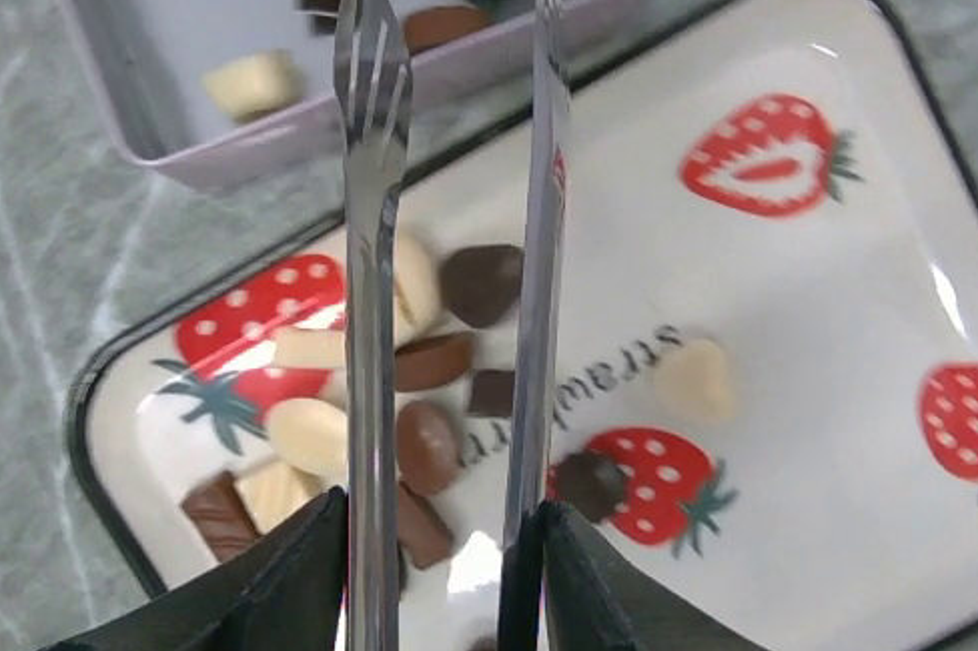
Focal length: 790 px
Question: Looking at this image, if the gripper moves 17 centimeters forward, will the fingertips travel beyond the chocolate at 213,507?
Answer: yes

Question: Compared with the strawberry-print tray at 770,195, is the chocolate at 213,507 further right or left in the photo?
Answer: left

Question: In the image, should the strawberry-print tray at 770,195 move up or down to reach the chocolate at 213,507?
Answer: down

